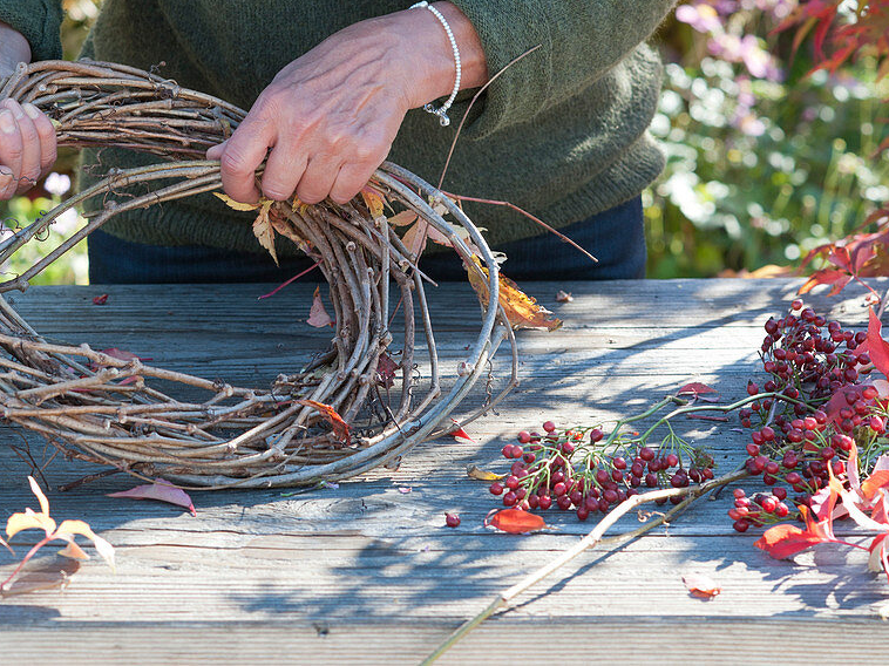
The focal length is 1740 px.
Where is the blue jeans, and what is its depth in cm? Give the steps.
Position in the image: (443, 267)
Opposite edges: (92, 267), (644, 247)
Apparent size = √((644 - 92)² + (267 - 247)²) = 552 px
Real size ≈ 42.2 cm
Distance from the camera = focal length · real size / apparent size = 1740 · 42.2 / 552 = 133.0 cm
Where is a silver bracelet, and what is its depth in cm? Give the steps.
Position in the image: (456, 66)
Opposite edges: (438, 11), (448, 124)
Apparent size = √((448 - 438)² + (124 - 11)²) = 113 px
Real size ≈ 6.7 cm
Distance from the camera = focal length · real size / apparent size = 1740 · 6.7 / 113 = 103.2 cm
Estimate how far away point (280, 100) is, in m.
0.973
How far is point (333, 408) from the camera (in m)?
0.920
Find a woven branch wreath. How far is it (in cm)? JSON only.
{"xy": [150, 396], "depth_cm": 91.8}
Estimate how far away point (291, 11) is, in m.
1.206
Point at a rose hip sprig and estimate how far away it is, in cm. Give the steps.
Position in the image: (592, 469)
Opposite edges: (489, 487), (712, 461)
Apparent size = √((712 - 489)² + (487 - 461)²) = 225 px
Real size ≈ 12.0 cm
Distance from the camera = focal length · real size / apparent size = 1740 · 12.0 / 225 = 92.8 cm
